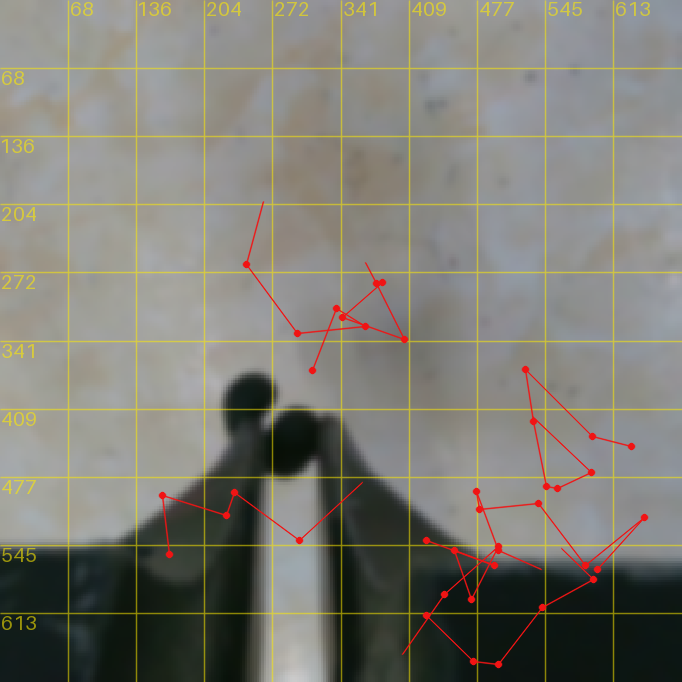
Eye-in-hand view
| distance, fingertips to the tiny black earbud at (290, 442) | 0.005 meters |
